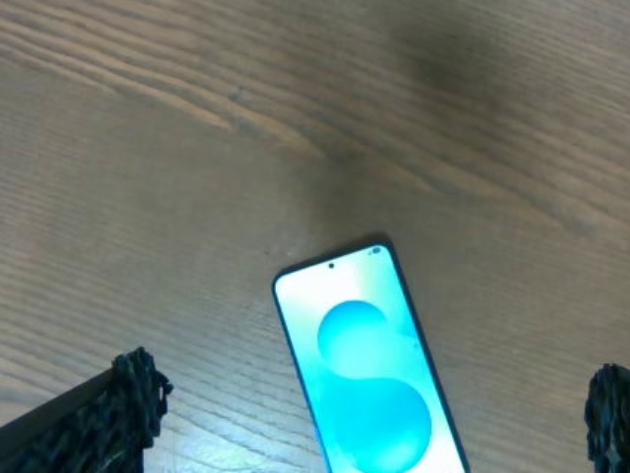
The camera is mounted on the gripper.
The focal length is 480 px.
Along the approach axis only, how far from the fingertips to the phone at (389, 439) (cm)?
12.1 cm ahead.
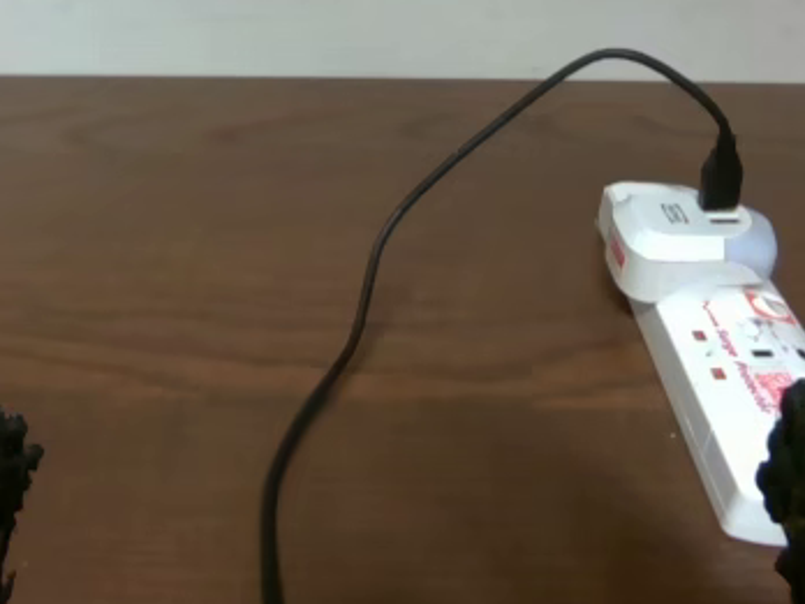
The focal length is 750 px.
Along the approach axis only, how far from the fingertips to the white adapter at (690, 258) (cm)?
20.3 cm ahead.
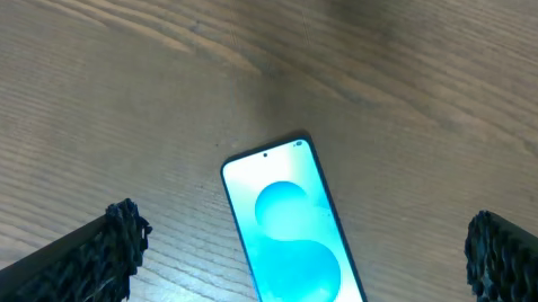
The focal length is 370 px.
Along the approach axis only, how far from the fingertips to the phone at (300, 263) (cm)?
12.6 cm ahead.
